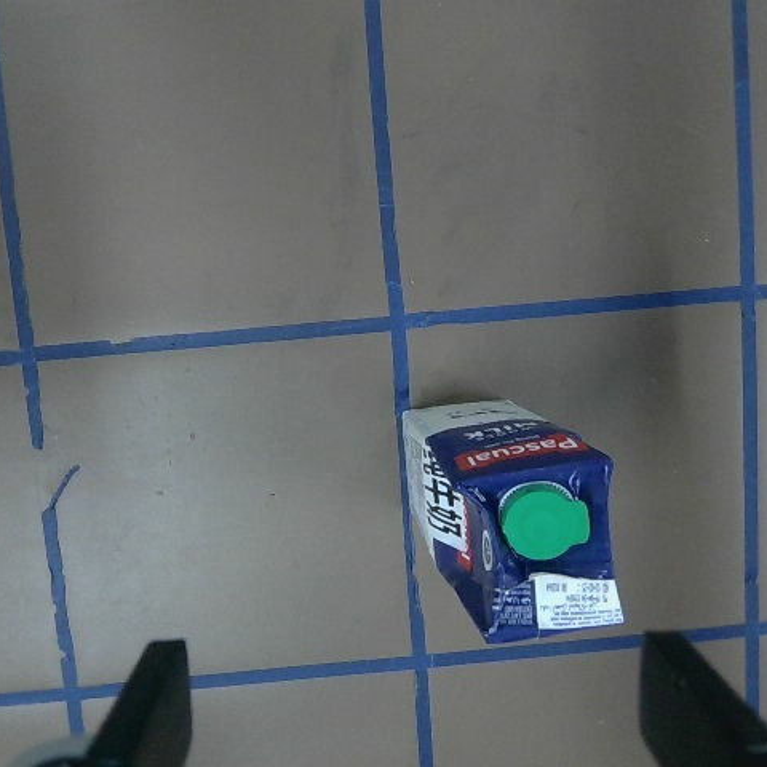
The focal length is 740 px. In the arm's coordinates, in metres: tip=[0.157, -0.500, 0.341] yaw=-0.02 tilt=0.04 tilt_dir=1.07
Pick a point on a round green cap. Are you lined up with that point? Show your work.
Round green cap: at (545, 520)
Where the gripper would land: (365, 439)
Error right in the image ≈ 0.070 m
Error up in the image ≈ -0.009 m
Image right, in the arm's axes = (cos(yaw), sin(yaw)) = (cos(-0.02), sin(-0.02)) = (1.000, -0.020)
Image up, in the arm's axes = (-sin(yaw), cos(yaw)) = (0.020, 1.000)
Move = error right · image right + error up · image up = 0.070 · (1.000, -0.020) + (-0.009) · (0.020, 1.000) = (0.070, -0.010) m
Goal = tip + move = (0.157, -0.500) + (0.070, -0.010) = (0.227, -0.510) m
Distance to move = √(0.070² + (-0.010)²) = 0.071 m
Lined up (within 0.02 m)? 0.071 ≥ 0.02, so no
